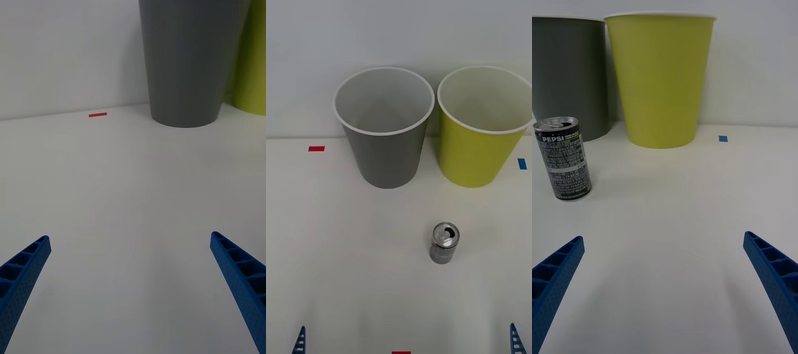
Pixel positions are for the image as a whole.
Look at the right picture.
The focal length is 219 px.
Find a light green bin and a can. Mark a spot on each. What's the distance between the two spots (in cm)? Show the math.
Light green bin: at (660, 77), depth ≈ 37.1 cm
Can: at (564, 159), depth ≈ 26.6 cm
Gap in the image plane ≈ 18.9 cm
Depth gap = 37.1 − 26.6 = 10.5 cm
Distance = √(gap in the image plane² + depth gap²) = √(18.9² + 10.5²) = 21.6 cm
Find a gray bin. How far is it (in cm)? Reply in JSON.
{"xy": [571, 71], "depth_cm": 40.2}
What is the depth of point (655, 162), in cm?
39.9
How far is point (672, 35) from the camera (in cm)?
33.2
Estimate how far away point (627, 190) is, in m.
0.32
